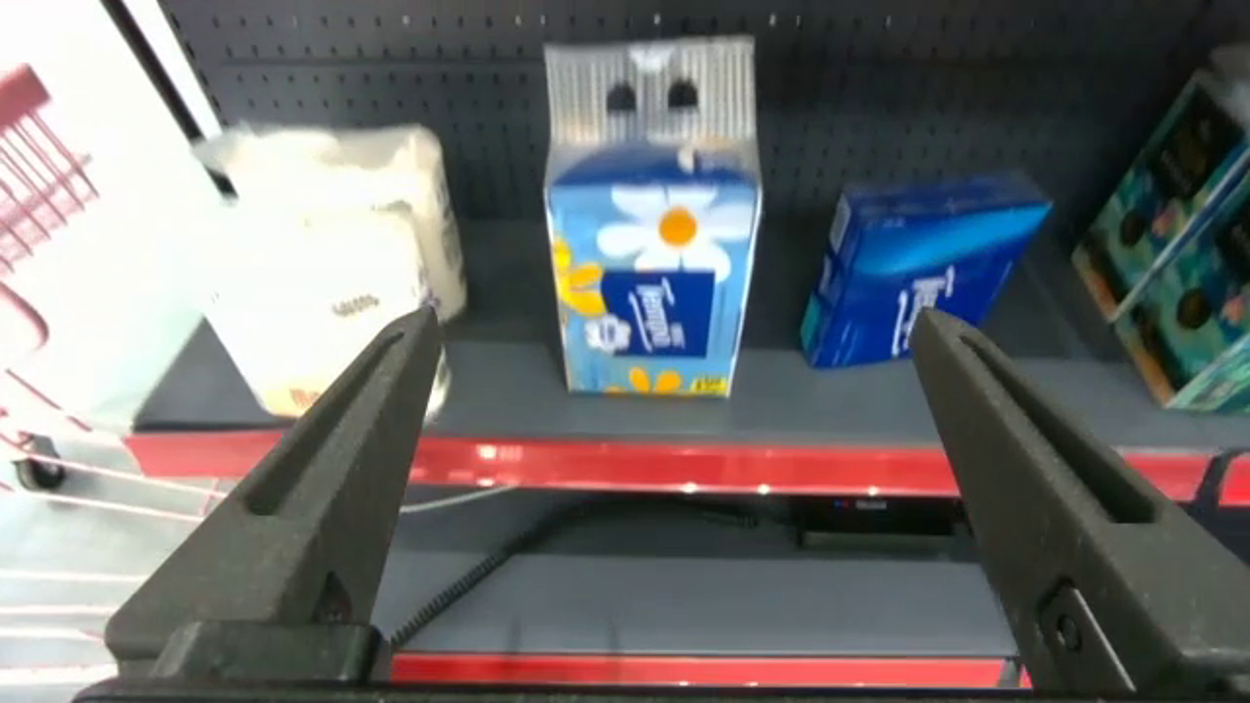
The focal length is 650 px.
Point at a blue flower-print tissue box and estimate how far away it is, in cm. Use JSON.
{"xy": [653, 163], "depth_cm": 40.0}
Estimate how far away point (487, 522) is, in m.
0.87
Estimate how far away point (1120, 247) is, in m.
0.59
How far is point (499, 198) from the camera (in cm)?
67.3
